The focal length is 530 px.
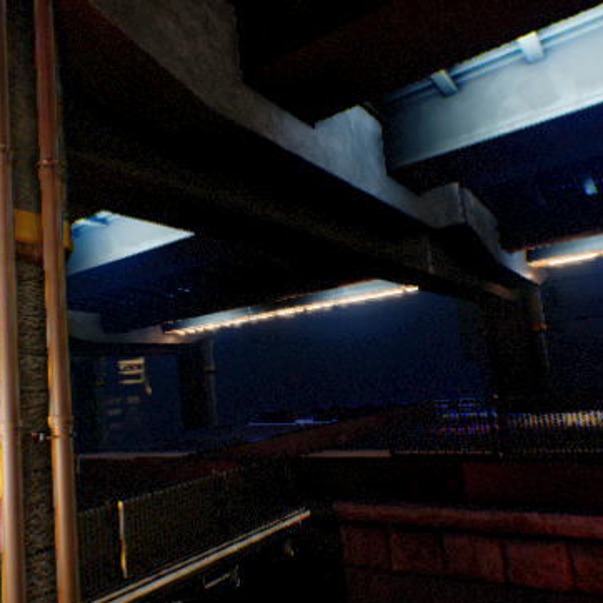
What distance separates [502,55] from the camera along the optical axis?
37.1ft

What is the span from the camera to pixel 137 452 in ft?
91.9

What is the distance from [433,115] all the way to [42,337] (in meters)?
10.1

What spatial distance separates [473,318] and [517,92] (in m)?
33.9

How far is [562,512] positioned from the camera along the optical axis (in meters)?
9.81

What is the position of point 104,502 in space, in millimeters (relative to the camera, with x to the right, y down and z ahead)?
(-5682, 5793, 14954)

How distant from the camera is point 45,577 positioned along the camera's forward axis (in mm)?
5160

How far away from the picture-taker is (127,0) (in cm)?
661

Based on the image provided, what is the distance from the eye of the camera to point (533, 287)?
102 feet

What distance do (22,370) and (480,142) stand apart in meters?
10.2

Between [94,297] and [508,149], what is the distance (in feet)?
86.2

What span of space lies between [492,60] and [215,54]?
645 cm

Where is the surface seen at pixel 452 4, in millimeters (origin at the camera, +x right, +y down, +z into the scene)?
(1997, -3940, 7309)

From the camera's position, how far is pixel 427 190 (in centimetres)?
1459

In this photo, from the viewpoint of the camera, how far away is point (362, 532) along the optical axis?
12024 mm

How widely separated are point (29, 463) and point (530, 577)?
933 centimetres

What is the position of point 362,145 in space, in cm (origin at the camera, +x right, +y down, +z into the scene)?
(134, -343, 1201)

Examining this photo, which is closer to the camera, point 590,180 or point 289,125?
point 289,125

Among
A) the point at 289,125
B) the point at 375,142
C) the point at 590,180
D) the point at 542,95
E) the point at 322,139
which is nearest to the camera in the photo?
the point at 289,125

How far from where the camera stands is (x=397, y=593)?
11.5 m

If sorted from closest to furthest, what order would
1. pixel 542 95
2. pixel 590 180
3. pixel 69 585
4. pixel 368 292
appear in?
pixel 69 585
pixel 542 95
pixel 590 180
pixel 368 292

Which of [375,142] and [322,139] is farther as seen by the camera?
[375,142]

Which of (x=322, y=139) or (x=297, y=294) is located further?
(x=297, y=294)
